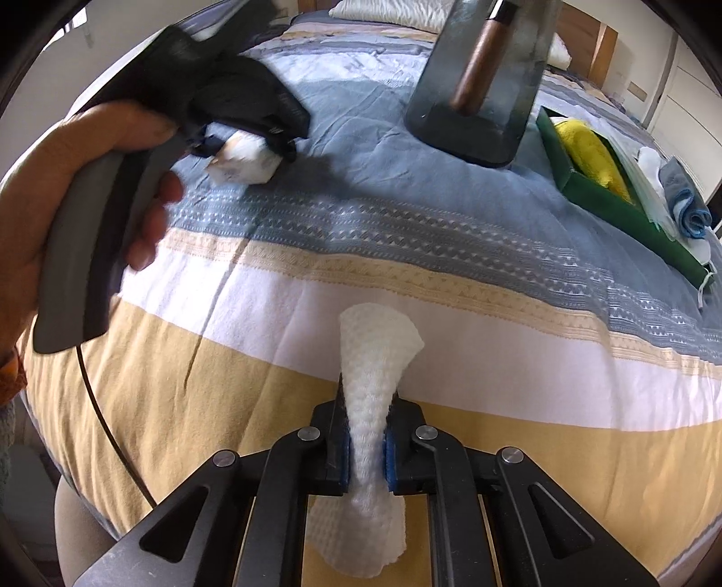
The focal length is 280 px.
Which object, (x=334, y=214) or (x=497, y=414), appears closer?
(x=497, y=414)

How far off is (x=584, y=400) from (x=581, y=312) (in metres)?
0.06

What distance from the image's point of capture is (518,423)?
0.418 ft

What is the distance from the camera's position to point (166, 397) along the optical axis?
0.439ft

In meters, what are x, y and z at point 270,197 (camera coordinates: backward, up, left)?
(-0.206, 0.091, 0.076)

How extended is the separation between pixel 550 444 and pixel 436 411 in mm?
75

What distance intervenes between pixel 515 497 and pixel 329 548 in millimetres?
84

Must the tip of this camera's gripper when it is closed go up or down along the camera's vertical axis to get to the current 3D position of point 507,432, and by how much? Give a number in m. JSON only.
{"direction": "down", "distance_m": 0.030}

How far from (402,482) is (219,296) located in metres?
0.15

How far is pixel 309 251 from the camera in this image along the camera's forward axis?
0.18 meters

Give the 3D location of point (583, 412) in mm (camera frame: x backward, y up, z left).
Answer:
(-126, -65, -138)

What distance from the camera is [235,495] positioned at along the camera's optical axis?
5.7 centimetres

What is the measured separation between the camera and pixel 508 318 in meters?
0.15

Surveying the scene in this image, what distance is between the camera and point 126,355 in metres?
0.14

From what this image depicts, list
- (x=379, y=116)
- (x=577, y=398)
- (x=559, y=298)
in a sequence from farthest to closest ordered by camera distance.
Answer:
(x=379, y=116), (x=559, y=298), (x=577, y=398)

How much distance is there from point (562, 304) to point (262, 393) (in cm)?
19.9

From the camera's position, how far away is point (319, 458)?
0.07m

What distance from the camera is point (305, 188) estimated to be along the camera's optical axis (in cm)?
20.9

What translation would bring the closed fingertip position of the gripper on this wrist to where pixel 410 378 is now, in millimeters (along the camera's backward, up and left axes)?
(-12, 1, -23)

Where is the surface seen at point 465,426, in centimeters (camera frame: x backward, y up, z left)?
(-12.9, -6.0, -5.2)

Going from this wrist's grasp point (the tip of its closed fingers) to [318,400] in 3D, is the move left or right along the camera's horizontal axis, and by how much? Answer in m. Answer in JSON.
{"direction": "left", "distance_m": 0.024}

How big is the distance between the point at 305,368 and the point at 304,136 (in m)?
0.16

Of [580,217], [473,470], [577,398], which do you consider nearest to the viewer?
[473,470]

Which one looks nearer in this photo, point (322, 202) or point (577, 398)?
point (577, 398)

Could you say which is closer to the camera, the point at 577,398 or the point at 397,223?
the point at 577,398

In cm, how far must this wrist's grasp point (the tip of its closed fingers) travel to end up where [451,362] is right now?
4.9

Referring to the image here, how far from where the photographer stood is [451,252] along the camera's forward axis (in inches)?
6.92
